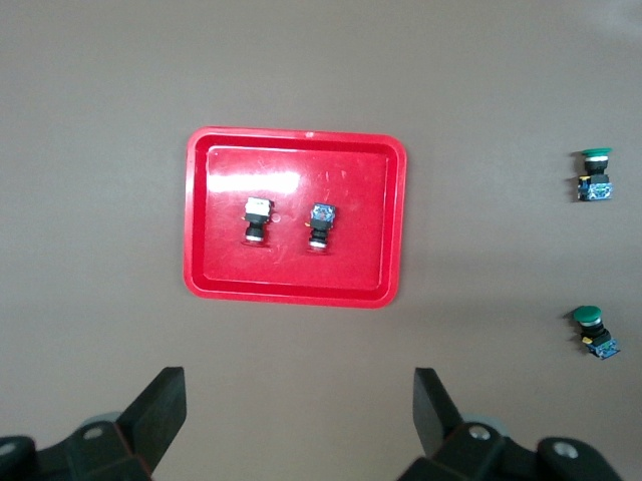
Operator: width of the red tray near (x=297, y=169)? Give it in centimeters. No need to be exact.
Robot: 33
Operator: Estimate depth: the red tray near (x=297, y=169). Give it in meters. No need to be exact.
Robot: 0.62
